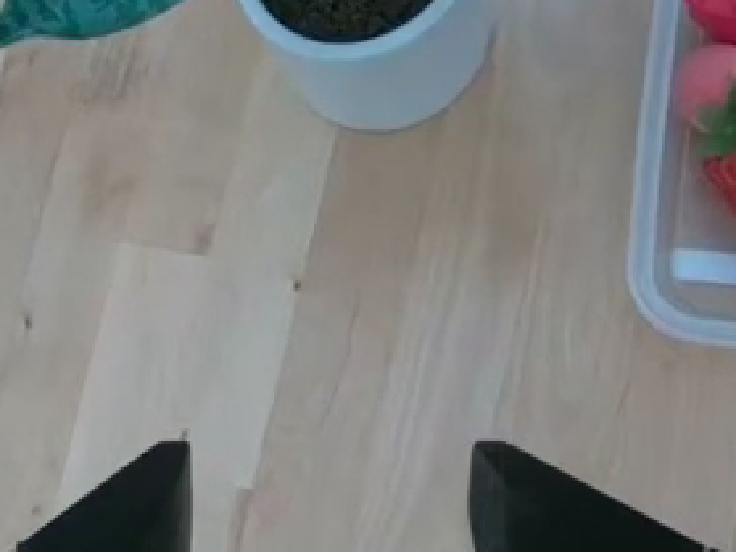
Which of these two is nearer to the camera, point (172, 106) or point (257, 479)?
point (257, 479)

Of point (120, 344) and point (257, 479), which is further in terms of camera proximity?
point (120, 344)

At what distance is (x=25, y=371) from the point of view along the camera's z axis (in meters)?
0.400

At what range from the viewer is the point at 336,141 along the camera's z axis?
0.394 m

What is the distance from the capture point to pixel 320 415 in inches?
14.54

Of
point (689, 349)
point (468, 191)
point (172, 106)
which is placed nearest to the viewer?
point (689, 349)

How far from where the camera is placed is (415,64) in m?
0.340

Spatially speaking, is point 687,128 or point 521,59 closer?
point 687,128

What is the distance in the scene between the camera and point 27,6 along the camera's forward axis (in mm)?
189

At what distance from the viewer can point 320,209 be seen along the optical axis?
1.276 ft

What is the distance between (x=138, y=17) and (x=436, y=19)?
138 millimetres

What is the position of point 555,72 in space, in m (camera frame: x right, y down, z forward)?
(0.078, -0.086, 0.382)

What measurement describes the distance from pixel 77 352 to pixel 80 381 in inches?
0.56

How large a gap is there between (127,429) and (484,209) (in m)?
0.188

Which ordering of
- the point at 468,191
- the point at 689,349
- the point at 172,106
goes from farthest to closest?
the point at 172,106
the point at 468,191
the point at 689,349

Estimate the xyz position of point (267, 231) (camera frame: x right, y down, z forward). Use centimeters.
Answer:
(-4.7, -2.0, 39.2)

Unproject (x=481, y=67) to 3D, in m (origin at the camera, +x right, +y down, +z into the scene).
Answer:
(0.048, -0.090, 0.390)

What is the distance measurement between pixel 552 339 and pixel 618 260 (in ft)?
0.135

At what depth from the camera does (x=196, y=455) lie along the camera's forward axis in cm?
37.6

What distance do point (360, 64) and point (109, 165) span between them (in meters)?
0.154

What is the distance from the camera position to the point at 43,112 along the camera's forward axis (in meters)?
0.428

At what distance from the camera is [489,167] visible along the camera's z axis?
1.244 ft

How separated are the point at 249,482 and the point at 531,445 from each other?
12.1 cm
